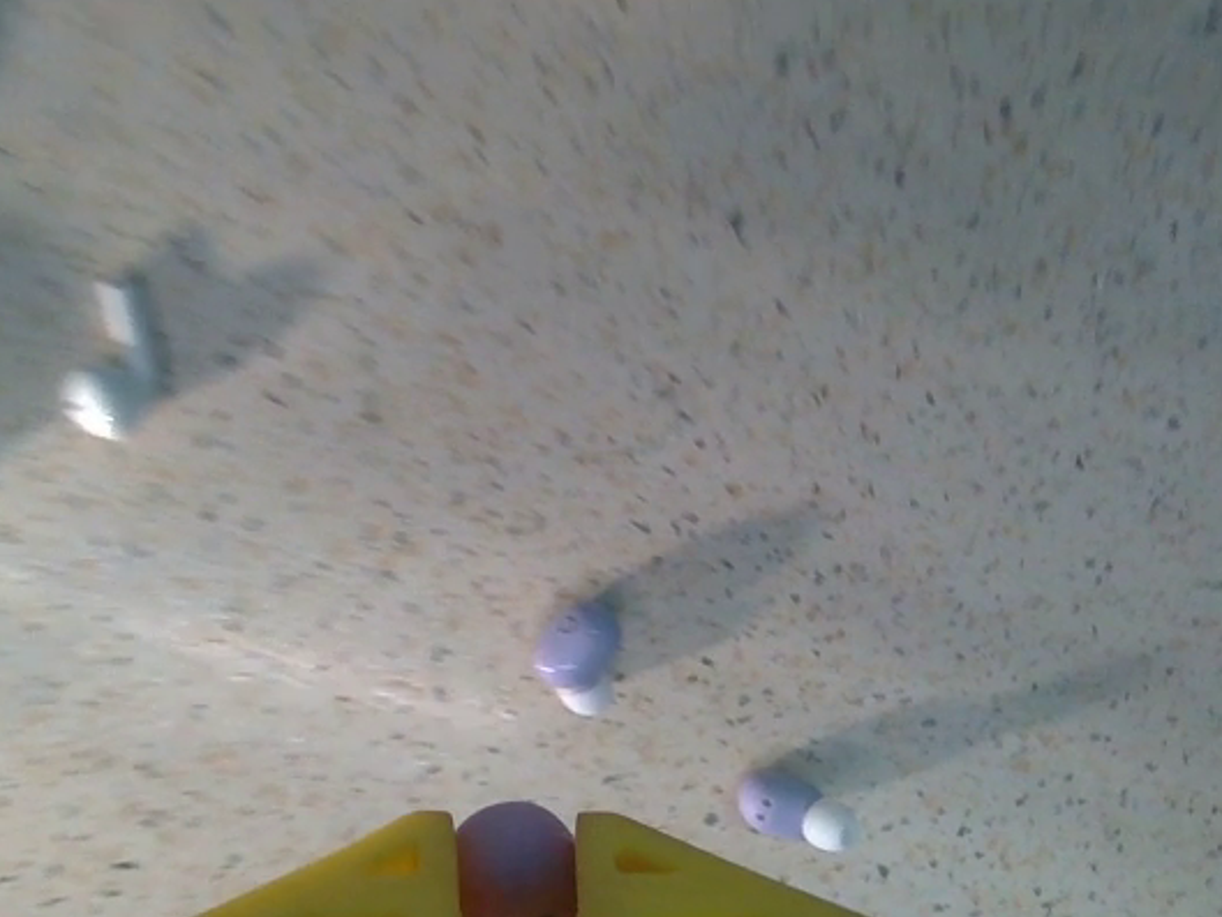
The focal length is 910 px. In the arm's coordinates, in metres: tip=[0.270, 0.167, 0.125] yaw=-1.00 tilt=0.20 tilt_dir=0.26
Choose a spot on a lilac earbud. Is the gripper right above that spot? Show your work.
Lilac earbud: at (578, 647)
Where the gripper would land: (520, 864)
Offset right in the picture ≈ 0.019 m
Offset up in the picture ≈ -0.020 m, after correcting for the viewing angle (in raw pixels, the point is above the landing spot)
Picture right, in the arm's axes = (cos(yaw), sin(yaw)) = (cos(-1.00), sin(-1.00)) = (0.540, -0.841)
Picture up, in the arm's axes = (-sin(yaw), cos(yaw)) = (0.841, 0.540)
Move = offset right × picture right + offset up × picture up = 0.019 × (0.540, -0.841) + (-0.020) × (0.841, 0.540) = (-0.007, -0.027) m
Target = tip + move = (0.270, 0.167) + (-0.007, -0.027) = (0.263, 0.140) m
Length of the move = √((-0.007)² + (-0.027)²) = 0.028 m
Lined up (within 0.02 m)? 0.028 ≥ 0.02, so no
